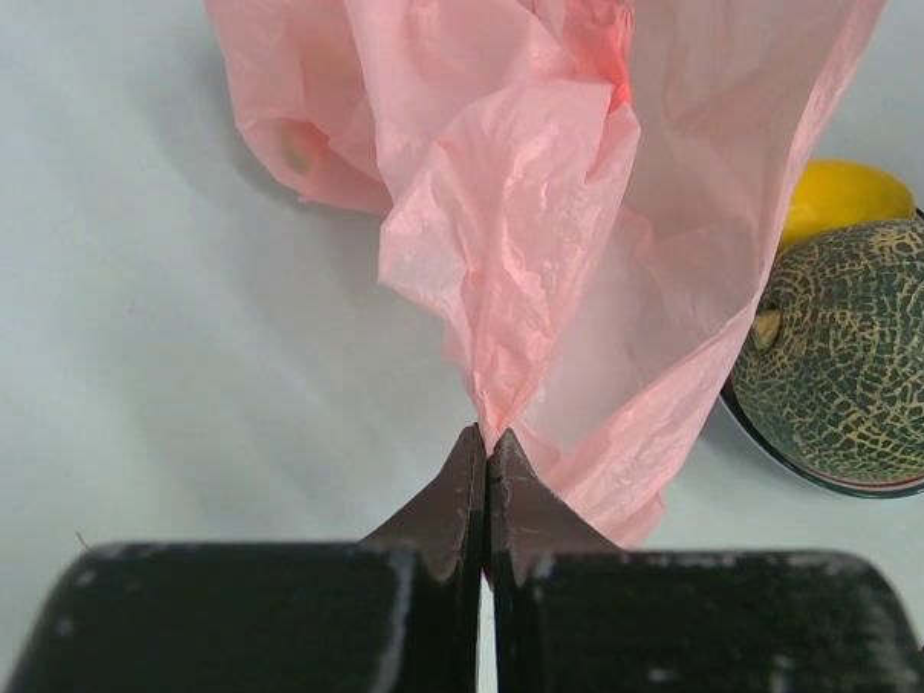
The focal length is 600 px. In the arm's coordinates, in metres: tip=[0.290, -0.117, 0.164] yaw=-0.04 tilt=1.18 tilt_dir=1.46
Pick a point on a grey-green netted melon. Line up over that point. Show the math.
Grey-green netted melon: pixel (854, 375)
Going straight down, the gripper lands at: (487, 443)
Error right in the picture: about 0.156 m
Error up in the picture: about 0.038 m
Picture right, in the arm's axes = (cos(yaw), sin(yaw)) = (cos(-0.04), sin(-0.04)) = (0.999, -0.040)
Picture up, in the arm's axes = (-sin(yaw), cos(yaw)) = (0.040, 0.999)
Move = error right * picture right + error up * picture up = 0.156 * (0.999, -0.040) + 0.038 * (0.040, 0.999) = (0.157, 0.032) m
New position = tip + move = (0.290, -0.117) + (0.157, 0.032) = (0.447, -0.085) m
Length of the move = sqrt(0.157^2 + 0.032^2) = 0.160 m
Already lined up (within 0.02 m)? 0.160 >= 0.02, so no
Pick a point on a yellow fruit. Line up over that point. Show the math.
Yellow fruit: pixel (837, 195)
Going straight down, the gripper lands at: (487, 443)
Error right in the picture: about 0.201 m
Error up in the picture: about 0.150 m
Picture right, in the arm's axes = (cos(yaw), sin(yaw)) = (cos(-0.04), sin(-0.04)) = (0.999, -0.040)
Picture up, in the arm's axes = (-sin(yaw), cos(yaw)) = (0.040, 0.999)
Move = error right * picture right + error up * picture up = 0.201 * (0.999, -0.040) + 0.150 * (0.040, 0.999) = (0.207, 0.142) m
New position = tip + move = (0.290, -0.117) + (0.207, 0.142) = (0.497, 0.025) m
Length of the move = sqrt(0.207^2 + 0.142^2) = 0.251 m
Already lined up (within 0.02 m)? 0.251 >= 0.02, so no
